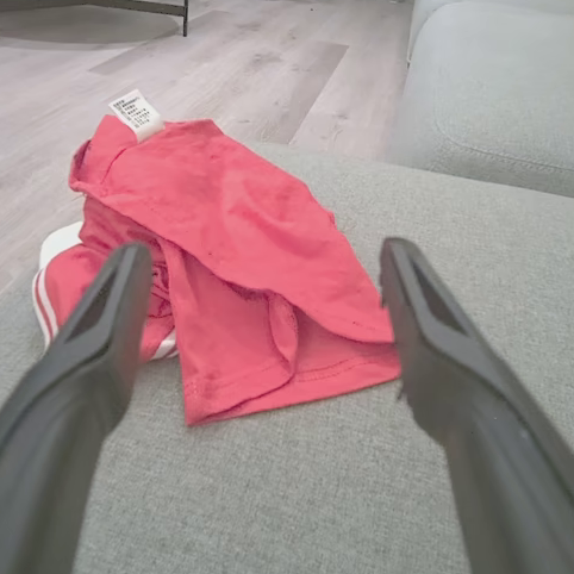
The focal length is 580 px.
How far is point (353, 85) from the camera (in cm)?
203.1
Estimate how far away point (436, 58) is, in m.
1.073
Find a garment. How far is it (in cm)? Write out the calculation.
Location: (225, 264)
Opposite edges: (83, 204), (385, 381)
Size in pixels = √((385 − 83)² + (381 − 204)²) = 350 px
True size ≈ 18.6 cm
Depth = focal length × true size / size in pixels = 580 × 18.6 / 350 = 30.8 cm
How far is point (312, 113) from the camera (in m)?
1.730
